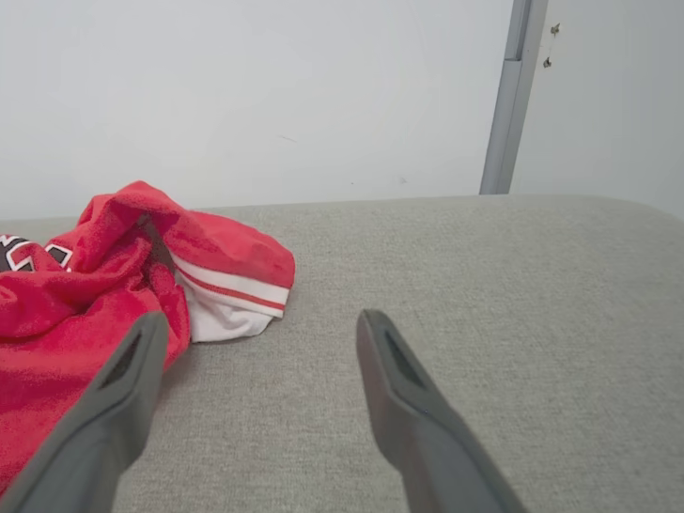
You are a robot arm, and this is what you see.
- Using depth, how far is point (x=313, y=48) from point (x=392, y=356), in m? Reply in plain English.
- Measured in 3D, the distance from point (x=313, y=48) to point (x=392, y=356) is 0.495 metres.
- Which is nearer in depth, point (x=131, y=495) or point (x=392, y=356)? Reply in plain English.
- When point (x=131, y=495) and point (x=392, y=356) are compared by distance to the camera, the closer is point (x=392, y=356).
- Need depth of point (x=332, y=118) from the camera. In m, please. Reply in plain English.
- From where the picture was taken, point (x=332, y=118) is about 0.559 metres away.
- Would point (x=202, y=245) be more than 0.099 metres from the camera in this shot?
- yes
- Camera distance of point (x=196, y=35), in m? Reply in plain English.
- Point (x=196, y=35) has a depth from the camera of 0.485 metres.
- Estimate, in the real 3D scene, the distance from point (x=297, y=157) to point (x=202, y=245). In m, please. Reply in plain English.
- A straight line from point (x=297, y=157) to point (x=202, y=245) would be 0.367 metres long.
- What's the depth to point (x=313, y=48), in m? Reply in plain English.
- From the look of it, point (x=313, y=48) is 0.517 metres from the camera.
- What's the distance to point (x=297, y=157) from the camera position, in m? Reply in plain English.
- Along the camera's viewing axis, point (x=297, y=157) is 0.575 metres out.
